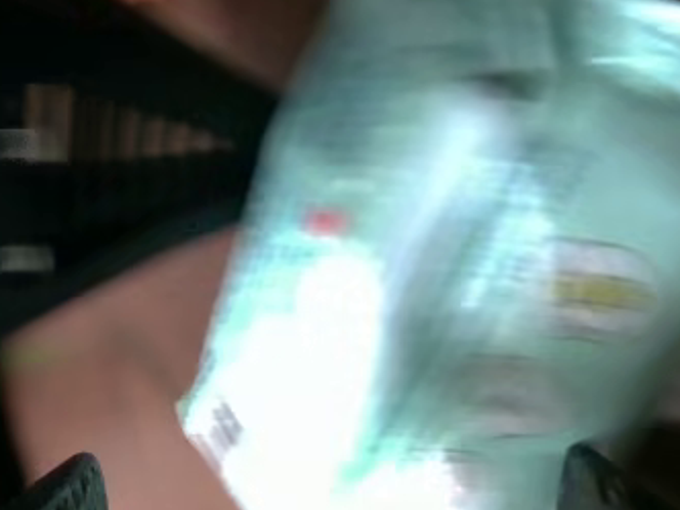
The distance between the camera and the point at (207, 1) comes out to 6.9in.
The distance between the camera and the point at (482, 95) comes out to 4.0in.
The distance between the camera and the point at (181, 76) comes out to 4.5in.
